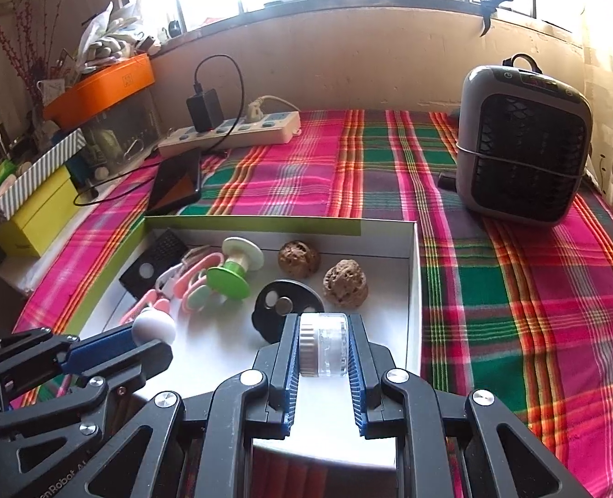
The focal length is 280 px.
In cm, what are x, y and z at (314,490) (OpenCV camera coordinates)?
(0.2, 12.2, 10.3)

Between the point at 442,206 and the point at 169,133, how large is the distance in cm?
60.9

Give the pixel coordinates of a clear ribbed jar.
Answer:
[325, 343]

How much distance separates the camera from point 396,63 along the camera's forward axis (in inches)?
15.87

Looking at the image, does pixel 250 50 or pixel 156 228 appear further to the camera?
pixel 250 50

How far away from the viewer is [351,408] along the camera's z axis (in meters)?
0.133

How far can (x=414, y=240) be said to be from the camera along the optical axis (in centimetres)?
17.1

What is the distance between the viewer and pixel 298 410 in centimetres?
13.7

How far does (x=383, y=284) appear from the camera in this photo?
7.31 inches

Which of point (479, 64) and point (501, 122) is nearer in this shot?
point (501, 122)

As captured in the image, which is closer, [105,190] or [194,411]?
[194,411]

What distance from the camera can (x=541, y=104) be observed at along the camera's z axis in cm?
12.8

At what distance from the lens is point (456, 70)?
1.230ft

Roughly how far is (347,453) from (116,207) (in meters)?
0.421

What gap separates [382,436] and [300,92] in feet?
1.798

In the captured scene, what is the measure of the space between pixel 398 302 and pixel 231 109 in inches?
20.91

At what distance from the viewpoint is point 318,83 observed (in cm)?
46.4

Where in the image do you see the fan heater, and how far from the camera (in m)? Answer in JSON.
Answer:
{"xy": [522, 146], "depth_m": 0.155}

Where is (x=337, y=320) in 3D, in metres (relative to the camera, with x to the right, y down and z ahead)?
(0.012, 0.028, 0.106)
